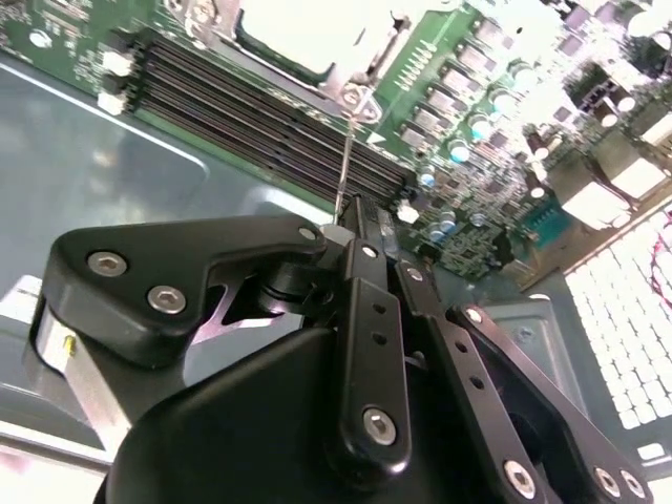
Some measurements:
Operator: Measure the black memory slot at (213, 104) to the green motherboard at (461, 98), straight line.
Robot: 116 mm.
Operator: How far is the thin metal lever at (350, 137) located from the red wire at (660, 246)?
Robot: 140 mm.
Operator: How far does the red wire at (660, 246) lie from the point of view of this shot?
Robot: 165 mm.
